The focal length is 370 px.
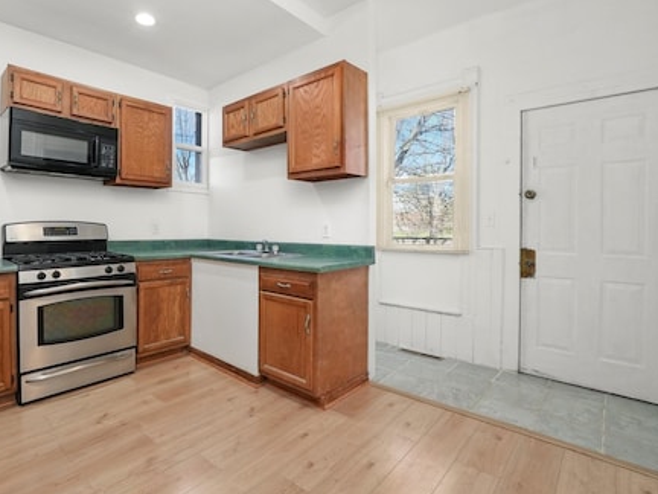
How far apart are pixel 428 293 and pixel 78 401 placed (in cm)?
297

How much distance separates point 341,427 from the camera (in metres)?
2.35

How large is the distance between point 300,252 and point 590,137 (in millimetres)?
2327

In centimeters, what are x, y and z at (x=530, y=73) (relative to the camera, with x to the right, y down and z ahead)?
(153, -137, 311)

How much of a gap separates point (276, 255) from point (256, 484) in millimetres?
1819

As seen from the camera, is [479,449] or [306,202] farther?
[306,202]

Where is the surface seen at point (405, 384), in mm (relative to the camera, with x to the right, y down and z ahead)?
(536, 1026, 3002)

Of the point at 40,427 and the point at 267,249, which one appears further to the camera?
the point at 267,249

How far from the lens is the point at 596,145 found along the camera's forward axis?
2959mm

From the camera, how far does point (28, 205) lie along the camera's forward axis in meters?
2.74

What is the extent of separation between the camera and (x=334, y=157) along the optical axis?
8.98 feet

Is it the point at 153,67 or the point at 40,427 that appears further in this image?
the point at 153,67

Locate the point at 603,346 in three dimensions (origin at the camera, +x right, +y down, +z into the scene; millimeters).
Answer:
(1897, 688, 3029)

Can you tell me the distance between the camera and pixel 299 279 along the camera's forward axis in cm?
257

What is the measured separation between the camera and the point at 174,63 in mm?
3452

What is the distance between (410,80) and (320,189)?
1.43m

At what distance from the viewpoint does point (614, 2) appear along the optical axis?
111 inches

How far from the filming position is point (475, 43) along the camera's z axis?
10.8ft

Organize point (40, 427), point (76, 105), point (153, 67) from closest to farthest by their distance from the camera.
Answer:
point (40, 427) → point (76, 105) → point (153, 67)

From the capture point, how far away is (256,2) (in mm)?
2574

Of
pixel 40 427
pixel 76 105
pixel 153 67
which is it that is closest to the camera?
pixel 40 427

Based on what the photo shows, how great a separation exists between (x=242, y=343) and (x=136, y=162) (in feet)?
6.22

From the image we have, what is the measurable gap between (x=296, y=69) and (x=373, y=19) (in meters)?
0.79
